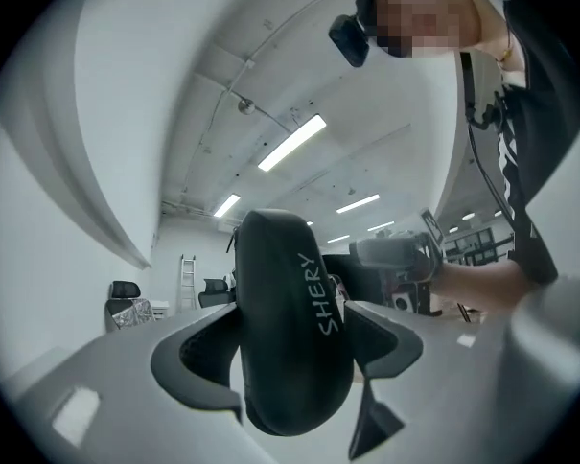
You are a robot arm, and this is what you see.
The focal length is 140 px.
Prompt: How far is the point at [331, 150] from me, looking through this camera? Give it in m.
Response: about 2.554 metres

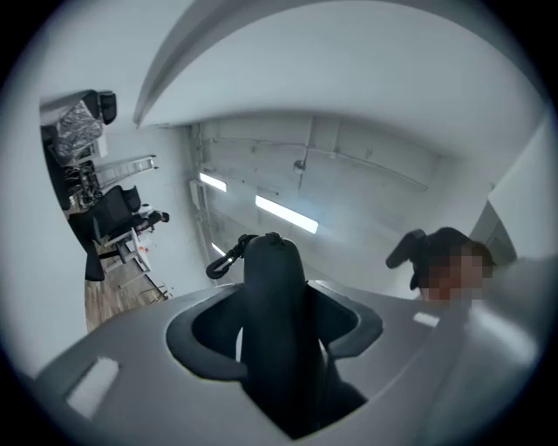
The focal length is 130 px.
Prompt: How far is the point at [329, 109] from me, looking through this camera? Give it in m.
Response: about 1.093 metres

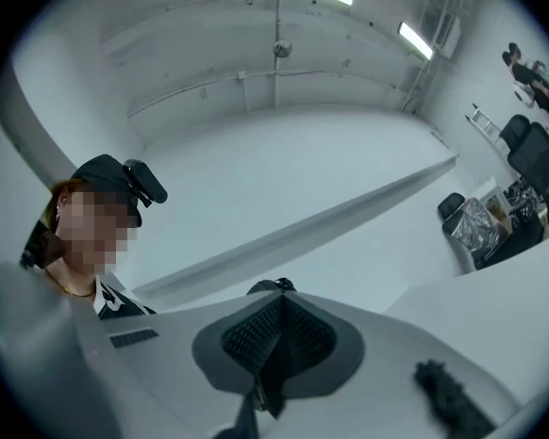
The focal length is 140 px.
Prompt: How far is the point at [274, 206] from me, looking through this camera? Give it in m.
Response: about 0.838 metres

